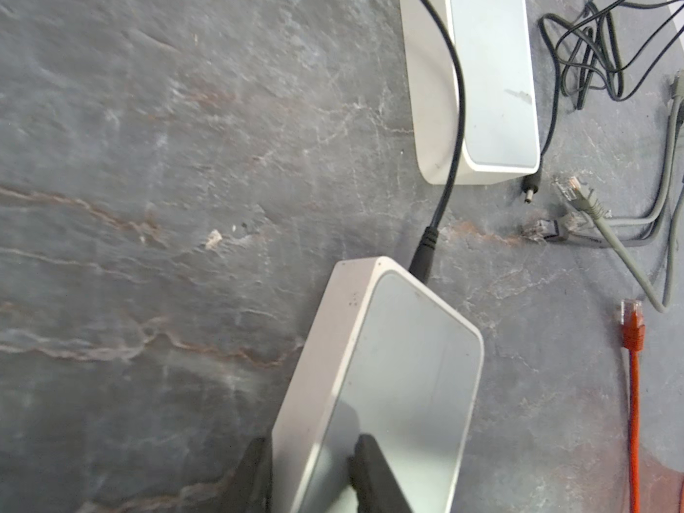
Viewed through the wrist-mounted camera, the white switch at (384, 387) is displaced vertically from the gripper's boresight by 0.01 m up.
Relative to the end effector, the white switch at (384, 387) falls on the right.
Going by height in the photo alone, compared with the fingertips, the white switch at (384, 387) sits higher.
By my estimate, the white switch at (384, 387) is 0.10 m from the camera.
